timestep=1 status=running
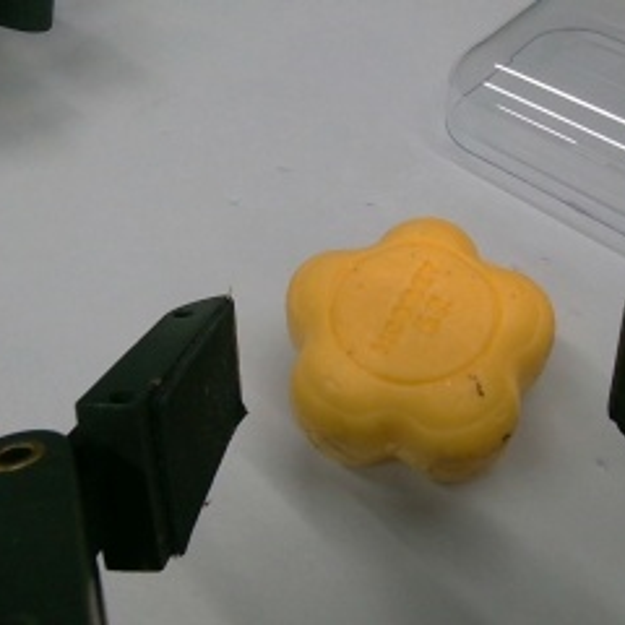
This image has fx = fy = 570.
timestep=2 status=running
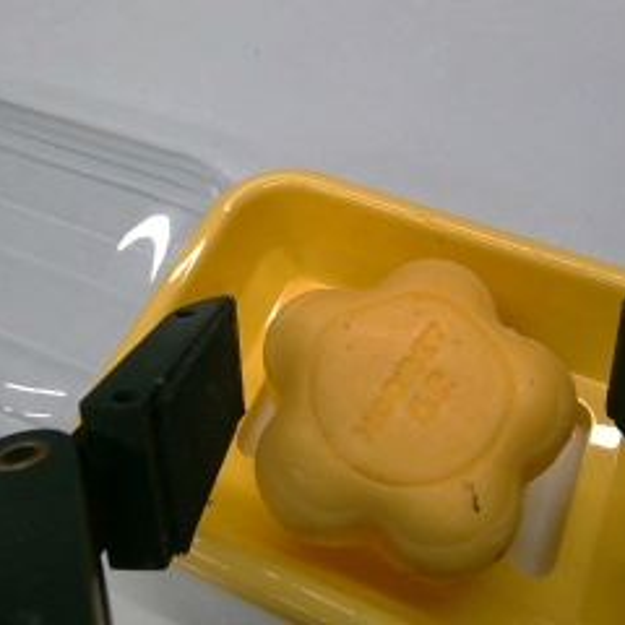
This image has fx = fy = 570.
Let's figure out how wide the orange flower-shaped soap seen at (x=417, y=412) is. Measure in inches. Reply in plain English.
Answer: To fit around the orange flower-shaped soap seen at (x=417, y=412), the fingers should spread 2.4 in.
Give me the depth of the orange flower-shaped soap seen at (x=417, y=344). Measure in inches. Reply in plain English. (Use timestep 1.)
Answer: In camera coordinates, the orange flower-shaped soap seen at (x=417, y=344) has a depth of 4.8 in.
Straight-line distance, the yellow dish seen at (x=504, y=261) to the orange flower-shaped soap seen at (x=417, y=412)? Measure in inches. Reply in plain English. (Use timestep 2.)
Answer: The distance from the yellow dish seen at (x=504, y=261) to the orange flower-shaped soap seen at (x=417, y=412) is 1.9 in.
